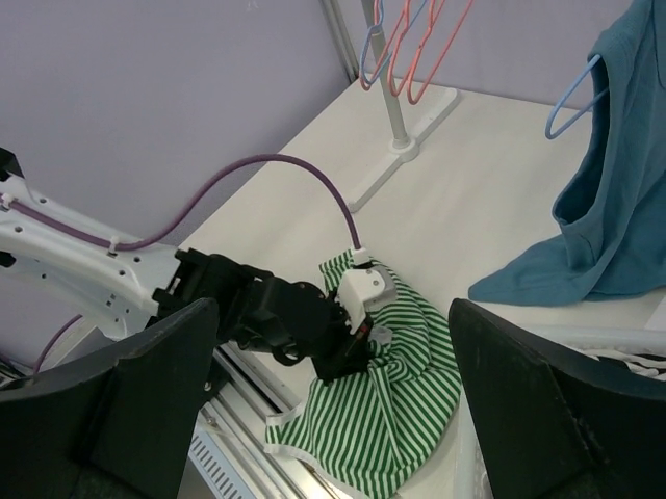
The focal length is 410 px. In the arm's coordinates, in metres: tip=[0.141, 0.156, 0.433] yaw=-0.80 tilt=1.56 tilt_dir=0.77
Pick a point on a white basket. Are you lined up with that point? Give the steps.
White basket: pixel (470, 483)
Going straight down, the gripper lands at: (451, 477)
Gap right in the image ~ 0.017 m
Gap up in the image ~ -0.007 m
Image right, in the arm's axes = (cos(yaw), sin(yaw)) = (cos(-0.80), sin(-0.80)) = (0.697, -0.717)
Image up, in the arm's axes = (-sin(yaw), cos(yaw)) = (0.717, 0.697)
Move = gap right * image right + gap up * image up = 0.017 * (0.697, -0.717) + (-0.007) * (0.717, 0.697) = (0.007, -0.017) m
Target = tip + move = (0.141, 0.156) + (0.007, -0.017) = (0.148, 0.139) m
Distance to move = sqrt(0.007**2 + (-0.017)**2) = 0.018 m
Lined up (within 0.02 m)? 0.018 < 0.02, so yes
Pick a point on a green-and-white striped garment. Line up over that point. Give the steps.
Green-and-white striped garment: pixel (366, 428)
Going straight down, the gripper lands at: (451, 477)
Gap right in the image ~ -0.099 m
Gap up in the image ~ 0.074 m
Image right, in the arm's axes = (cos(yaw), sin(yaw)) = (cos(-0.80), sin(-0.80)) = (0.697, -0.717)
Image up, in the arm's axes = (-sin(yaw), cos(yaw)) = (0.717, 0.697)
Move = gap right * image right + gap up * image up = -0.099 * (0.697, -0.717) + 0.074 * (0.717, 0.697) = (-0.016, 0.123) m
Target = tip + move = (0.141, 0.156) + (-0.016, 0.123) = (0.125, 0.279) m
Distance to move = sqrt((-0.016)**2 + 0.123**2) = 0.124 m
Lined up before the move (within 0.02 m)? 0.124 >= 0.02, so no
